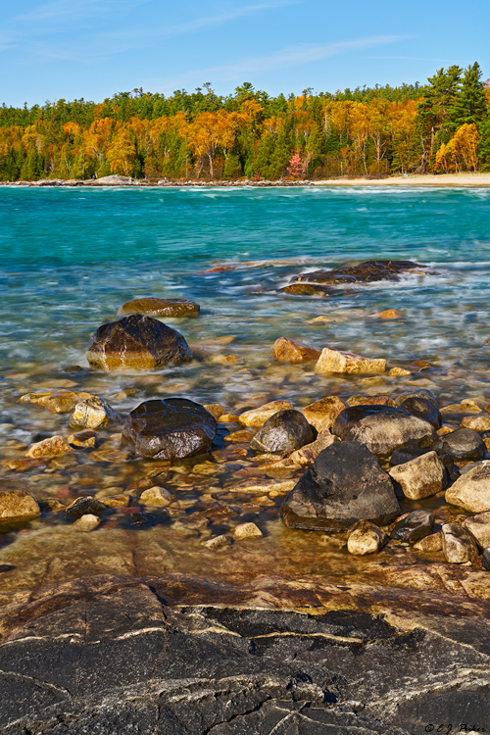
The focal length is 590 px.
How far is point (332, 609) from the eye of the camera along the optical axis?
2615mm

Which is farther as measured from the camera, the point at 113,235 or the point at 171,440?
the point at 113,235

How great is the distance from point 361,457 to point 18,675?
7.91 feet

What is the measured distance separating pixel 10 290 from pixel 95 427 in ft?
31.0

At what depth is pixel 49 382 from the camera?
6750 mm

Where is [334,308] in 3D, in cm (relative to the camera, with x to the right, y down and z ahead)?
(170, -112, 1109)

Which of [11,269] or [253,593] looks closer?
[253,593]

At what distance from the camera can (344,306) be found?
11.2 meters

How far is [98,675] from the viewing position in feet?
6.75

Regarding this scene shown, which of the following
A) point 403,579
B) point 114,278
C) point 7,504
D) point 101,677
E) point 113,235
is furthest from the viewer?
point 113,235

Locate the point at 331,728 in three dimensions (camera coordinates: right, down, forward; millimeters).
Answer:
(272, 1131, 1837)

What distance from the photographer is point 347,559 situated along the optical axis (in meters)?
3.26

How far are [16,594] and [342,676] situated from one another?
163cm

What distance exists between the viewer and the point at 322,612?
2584 millimetres

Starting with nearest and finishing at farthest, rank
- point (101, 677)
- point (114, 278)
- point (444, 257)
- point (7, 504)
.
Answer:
point (101, 677) < point (7, 504) < point (114, 278) < point (444, 257)

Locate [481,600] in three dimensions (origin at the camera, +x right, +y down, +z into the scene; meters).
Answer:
(1.10, 1.08, 2.72)

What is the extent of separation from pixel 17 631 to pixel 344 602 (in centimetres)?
142

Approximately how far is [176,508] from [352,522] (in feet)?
3.78

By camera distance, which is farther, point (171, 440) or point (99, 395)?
point (99, 395)

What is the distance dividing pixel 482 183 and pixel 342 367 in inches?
3233

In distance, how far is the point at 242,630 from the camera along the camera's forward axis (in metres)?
2.40

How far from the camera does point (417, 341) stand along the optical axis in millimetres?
8477

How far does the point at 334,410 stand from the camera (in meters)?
5.26
